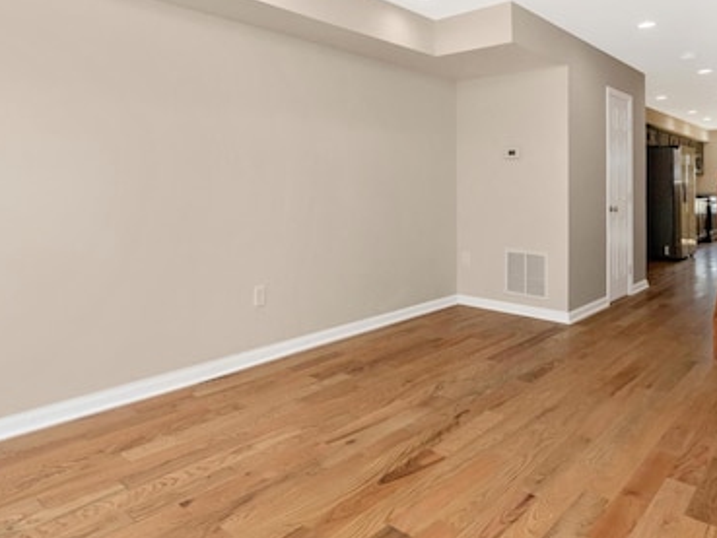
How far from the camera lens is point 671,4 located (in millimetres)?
3748

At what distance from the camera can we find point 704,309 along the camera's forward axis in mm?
5208

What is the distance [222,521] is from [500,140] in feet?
13.1

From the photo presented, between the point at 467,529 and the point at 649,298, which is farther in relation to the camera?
the point at 649,298

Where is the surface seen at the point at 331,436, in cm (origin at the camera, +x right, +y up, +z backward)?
(-13, -78, -273)

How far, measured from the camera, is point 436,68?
15.2 feet

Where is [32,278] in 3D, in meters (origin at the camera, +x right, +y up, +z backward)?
(-1.61, -0.03, -2.66)

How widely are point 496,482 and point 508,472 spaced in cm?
10

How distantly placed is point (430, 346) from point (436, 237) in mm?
1367

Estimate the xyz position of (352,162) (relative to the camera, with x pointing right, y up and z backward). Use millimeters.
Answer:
(-47, 865, -4194)

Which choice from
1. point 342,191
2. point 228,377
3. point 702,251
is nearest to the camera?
point 228,377

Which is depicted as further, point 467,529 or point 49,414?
point 49,414

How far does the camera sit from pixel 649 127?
861 centimetres

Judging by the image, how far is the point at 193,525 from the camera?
2058 millimetres

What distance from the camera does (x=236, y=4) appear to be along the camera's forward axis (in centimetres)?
296

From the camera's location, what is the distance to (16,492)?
225cm

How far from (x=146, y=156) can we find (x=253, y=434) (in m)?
1.61

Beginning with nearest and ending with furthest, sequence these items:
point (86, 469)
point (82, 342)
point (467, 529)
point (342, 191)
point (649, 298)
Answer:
point (467, 529) → point (86, 469) → point (82, 342) → point (342, 191) → point (649, 298)

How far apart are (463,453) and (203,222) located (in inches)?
77.1

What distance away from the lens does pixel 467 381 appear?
3.42 m

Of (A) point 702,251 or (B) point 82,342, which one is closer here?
(B) point 82,342

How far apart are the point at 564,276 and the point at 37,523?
13.3 ft

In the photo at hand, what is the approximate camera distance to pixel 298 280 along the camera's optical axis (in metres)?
3.93
